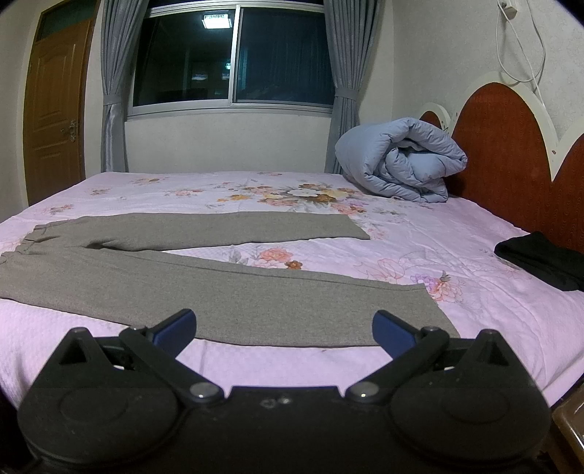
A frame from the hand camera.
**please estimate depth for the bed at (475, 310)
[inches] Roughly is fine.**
The depth is 13 inches.

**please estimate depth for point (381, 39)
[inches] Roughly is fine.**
The depth is 60 inches.

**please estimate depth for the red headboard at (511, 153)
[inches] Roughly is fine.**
The depth is 28 inches.

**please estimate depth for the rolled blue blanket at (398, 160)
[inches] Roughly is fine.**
The depth is 37 inches.

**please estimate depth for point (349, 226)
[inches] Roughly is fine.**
The depth is 25 inches.

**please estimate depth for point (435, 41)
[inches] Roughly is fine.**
The depth is 41 inches.

